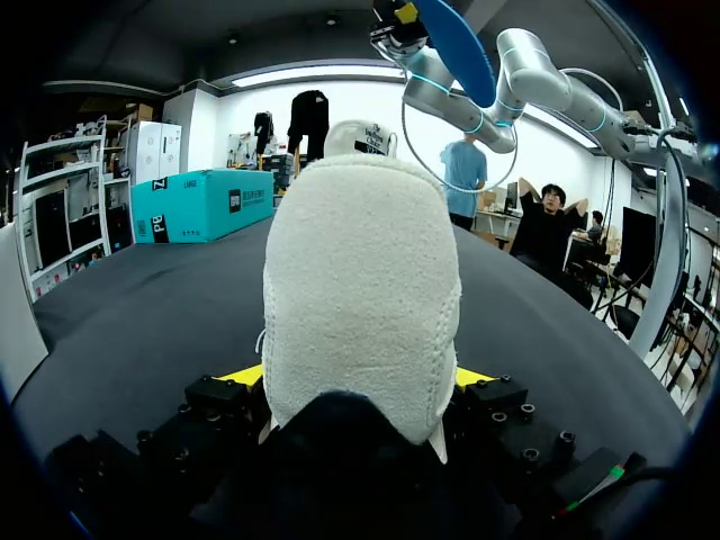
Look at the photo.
the spot at pixel (547, 285) ↔ the spot at pixel (186, 134) distance (meters) = 4.0
measured distance the spot at pixel (294, 87) to the spot at pixel (295, 155) (meters) = 1.8
d(the spot at pixel (200, 322), the spot at pixel (496, 198)) (meters) = 3.6
the spot at pixel (294, 87) z distance from camera (meters) = 2.6
the spot at pixel (295, 155) depth estimate (meters) = 2.0
the spot at pixel (419, 83) camera depth (meters) = 0.4
the spot at pixel (496, 198) depth from viewpoint (meters) = 2.8
which farther the spot at pixel (547, 285) vs the spot at pixel (200, 322) = spot at pixel (547, 285)
